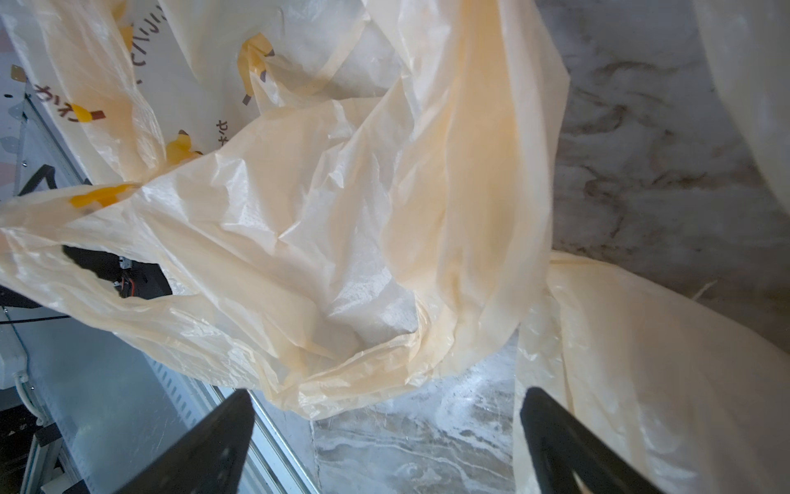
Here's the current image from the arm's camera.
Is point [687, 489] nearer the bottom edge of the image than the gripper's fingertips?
Yes.
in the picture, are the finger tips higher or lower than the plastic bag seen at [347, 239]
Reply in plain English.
The finger tips are lower in the picture.
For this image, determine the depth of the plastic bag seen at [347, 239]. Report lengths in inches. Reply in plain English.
Maybe 6.7 inches.
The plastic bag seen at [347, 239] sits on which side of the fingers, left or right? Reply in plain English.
I'm going with left.
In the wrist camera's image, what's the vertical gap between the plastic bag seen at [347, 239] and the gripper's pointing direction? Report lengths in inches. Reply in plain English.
0.6 inches up.
